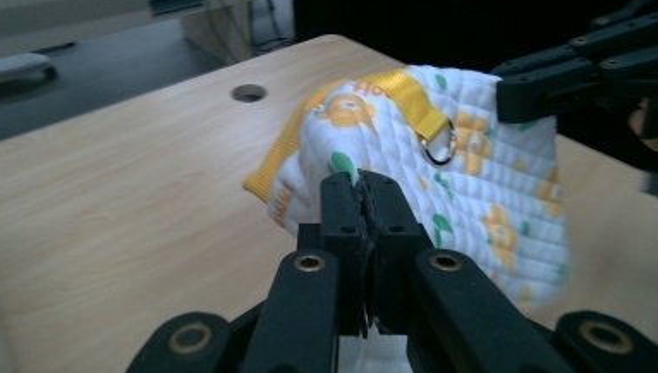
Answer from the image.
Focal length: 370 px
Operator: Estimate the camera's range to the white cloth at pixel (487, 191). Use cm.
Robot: 17.9 cm.
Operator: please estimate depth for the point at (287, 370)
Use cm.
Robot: 4.8 cm.
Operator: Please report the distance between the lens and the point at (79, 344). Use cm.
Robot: 25.7 cm.
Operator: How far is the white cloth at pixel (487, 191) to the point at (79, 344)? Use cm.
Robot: 28.4 cm.
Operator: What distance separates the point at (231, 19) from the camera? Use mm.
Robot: 1521 mm.
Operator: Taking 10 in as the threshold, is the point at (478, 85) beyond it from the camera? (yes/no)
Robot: No.
